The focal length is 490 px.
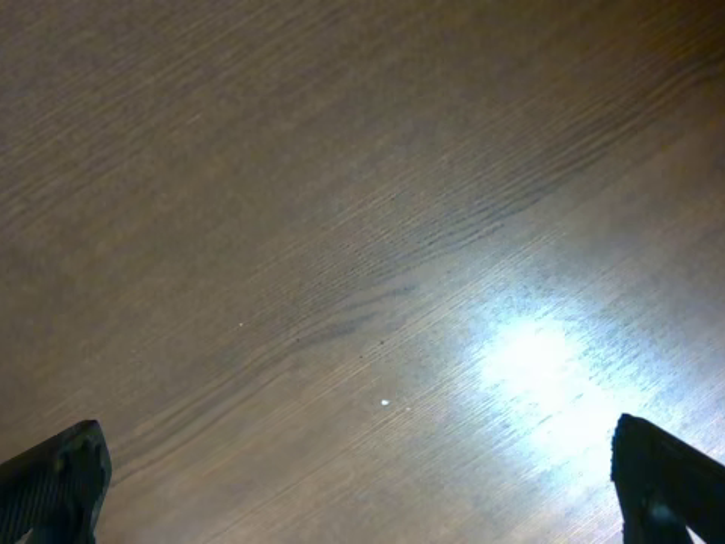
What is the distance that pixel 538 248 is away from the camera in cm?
35.9

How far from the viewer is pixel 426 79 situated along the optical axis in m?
0.320

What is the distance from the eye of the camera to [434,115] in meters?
0.325

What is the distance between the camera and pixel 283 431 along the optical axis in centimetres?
33.9

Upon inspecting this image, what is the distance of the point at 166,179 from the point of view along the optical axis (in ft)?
0.967

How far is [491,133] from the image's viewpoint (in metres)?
0.336

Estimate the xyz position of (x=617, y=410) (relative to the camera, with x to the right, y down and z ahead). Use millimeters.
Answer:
(203, 111, 399)

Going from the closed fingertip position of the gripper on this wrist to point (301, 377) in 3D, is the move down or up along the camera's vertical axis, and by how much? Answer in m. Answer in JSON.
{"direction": "down", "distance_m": 0.037}

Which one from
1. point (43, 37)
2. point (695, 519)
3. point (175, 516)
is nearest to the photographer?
point (695, 519)

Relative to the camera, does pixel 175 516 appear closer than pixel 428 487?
Yes

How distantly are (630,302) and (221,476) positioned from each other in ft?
1.082

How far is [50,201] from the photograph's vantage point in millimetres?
282

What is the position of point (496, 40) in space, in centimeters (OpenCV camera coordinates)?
(8.8, -15.3, 32.6)

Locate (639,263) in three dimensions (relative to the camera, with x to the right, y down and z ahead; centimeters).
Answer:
(21.1, -0.6, 38.0)

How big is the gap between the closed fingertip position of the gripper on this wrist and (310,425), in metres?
0.261

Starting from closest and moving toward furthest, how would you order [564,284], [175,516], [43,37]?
[43,37] < [175,516] < [564,284]

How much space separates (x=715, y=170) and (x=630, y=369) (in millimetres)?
165

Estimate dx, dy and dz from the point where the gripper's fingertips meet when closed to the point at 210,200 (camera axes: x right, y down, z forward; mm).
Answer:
(-91, -79, 208)

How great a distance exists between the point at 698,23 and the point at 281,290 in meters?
0.351

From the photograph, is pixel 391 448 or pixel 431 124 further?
pixel 391 448

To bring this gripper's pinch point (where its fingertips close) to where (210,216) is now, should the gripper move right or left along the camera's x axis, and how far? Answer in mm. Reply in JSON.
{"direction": "left", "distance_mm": 91}

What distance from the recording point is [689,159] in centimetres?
37.4

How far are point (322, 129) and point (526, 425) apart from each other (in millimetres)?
268

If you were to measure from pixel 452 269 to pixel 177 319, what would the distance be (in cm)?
18.8

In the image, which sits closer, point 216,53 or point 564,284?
point 216,53

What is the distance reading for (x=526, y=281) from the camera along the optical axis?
361 mm

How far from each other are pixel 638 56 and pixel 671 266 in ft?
0.520
